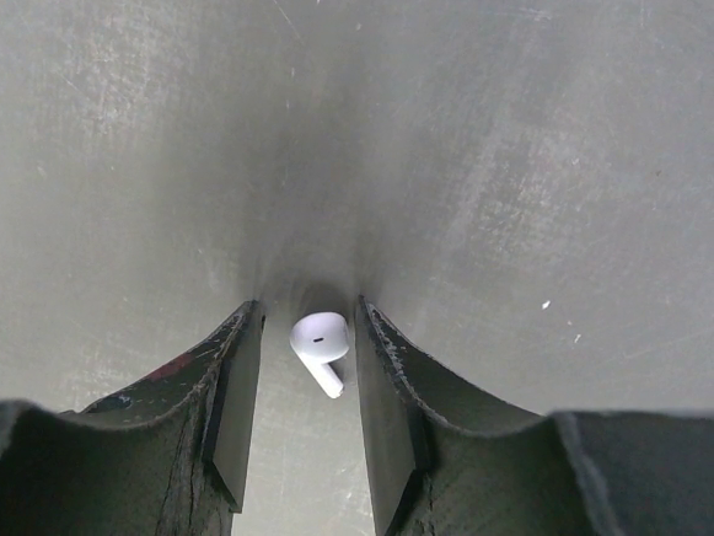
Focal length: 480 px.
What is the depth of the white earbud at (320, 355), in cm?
15.0
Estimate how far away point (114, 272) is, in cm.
15.4
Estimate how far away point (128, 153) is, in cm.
14.0
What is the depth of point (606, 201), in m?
0.133
